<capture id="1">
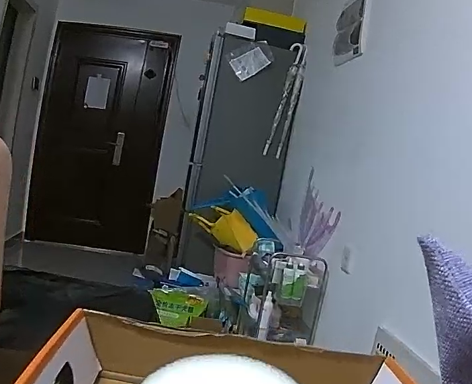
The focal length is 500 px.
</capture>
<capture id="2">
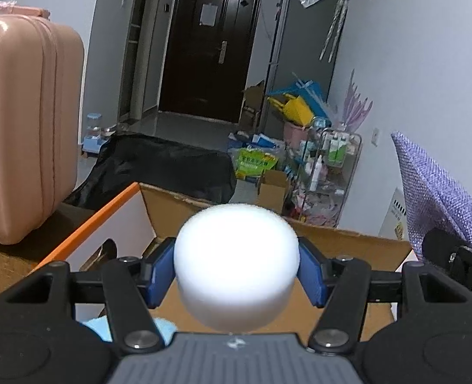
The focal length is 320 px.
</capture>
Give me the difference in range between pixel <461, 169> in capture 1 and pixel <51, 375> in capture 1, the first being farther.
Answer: Roughly 90cm.
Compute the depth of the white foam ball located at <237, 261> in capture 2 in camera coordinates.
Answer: Around 12cm.
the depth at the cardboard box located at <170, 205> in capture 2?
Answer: It's 35cm away.
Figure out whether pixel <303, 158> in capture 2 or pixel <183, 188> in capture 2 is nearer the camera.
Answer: Closer: pixel <183, 188> in capture 2
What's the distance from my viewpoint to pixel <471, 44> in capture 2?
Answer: 80cm or so.
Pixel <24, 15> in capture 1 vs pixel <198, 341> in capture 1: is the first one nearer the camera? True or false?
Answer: False
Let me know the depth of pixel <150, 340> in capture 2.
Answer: Maybe 6cm.
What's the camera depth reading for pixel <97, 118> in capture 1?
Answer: I'd say 457cm.
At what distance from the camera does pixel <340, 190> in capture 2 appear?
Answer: I'd estimate 190cm.
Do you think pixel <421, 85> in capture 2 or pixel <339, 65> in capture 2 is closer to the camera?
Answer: Looks like pixel <421, 85> in capture 2.
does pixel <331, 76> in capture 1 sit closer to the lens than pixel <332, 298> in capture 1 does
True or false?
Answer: False
